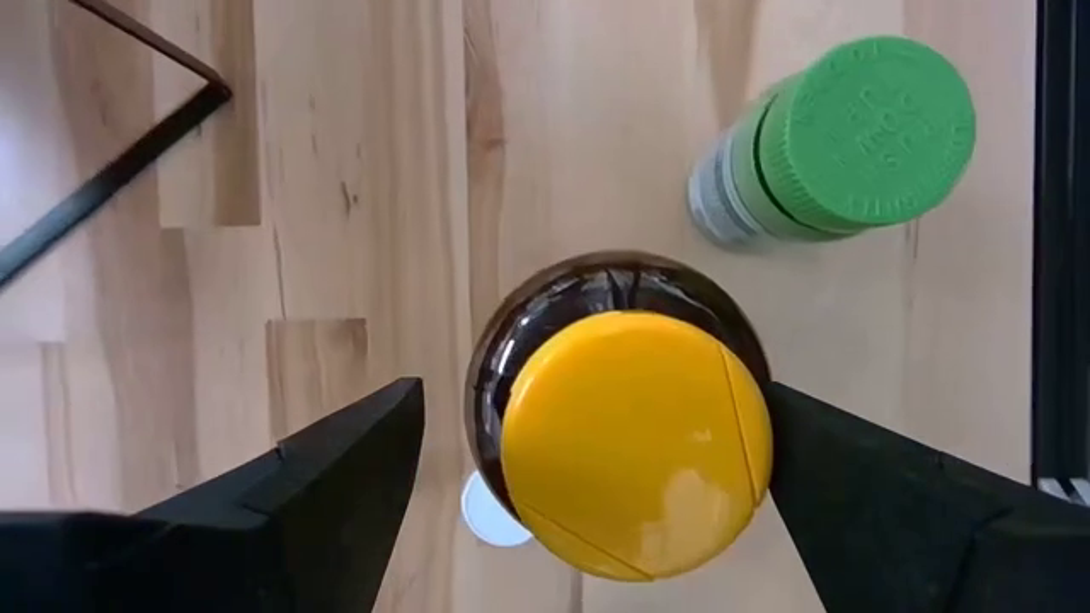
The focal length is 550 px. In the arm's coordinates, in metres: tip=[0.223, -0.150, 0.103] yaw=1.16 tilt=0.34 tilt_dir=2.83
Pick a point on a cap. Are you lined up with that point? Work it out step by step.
Cap: at (869, 130)
Spot straight below the gripper: (599, 407)
Error right in the image: about 0.066 m
Error up in the image: about 0.061 m
Image right, in the arm's axes = (cos(yaw), sin(yaw)) = (cos(1.16), sin(1.16)) = (0.399, 0.917)
Image up, in the arm's axes = (-sin(yaw), cos(yaw)) = (-0.917, 0.399)
Move = error right * image right + error up * image up = 0.066 * (0.399, 0.917) + 0.061 * (-0.917, 0.399) = (-0.030, 0.085) m
Target = tip + move = (0.223, -0.150) + (-0.030, 0.085) = (0.193, -0.065) m
Length of the move = sqrt((-0.030)^2 + 0.085^2) = 0.090 m
Lined up (within 0.02 m)? 0.090 >= 0.02, so no
